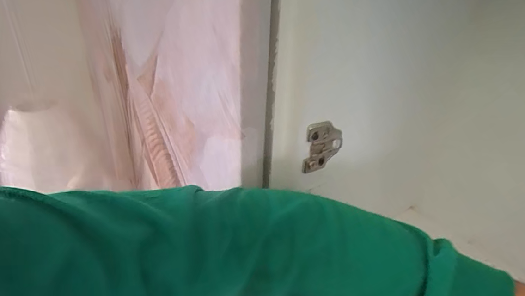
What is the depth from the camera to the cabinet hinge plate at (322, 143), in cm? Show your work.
Opposite edges: (321, 121), (321, 169)
Actual size across the line of sight ≈ 4.9 cm
Size in the image = 169 − 121 = 48 px
Focal length ≈ 300 px
Distance from the camera = focal length × actual size ÷ size in the image = 300 × 4.9 ÷ 48 = 30.6 cm
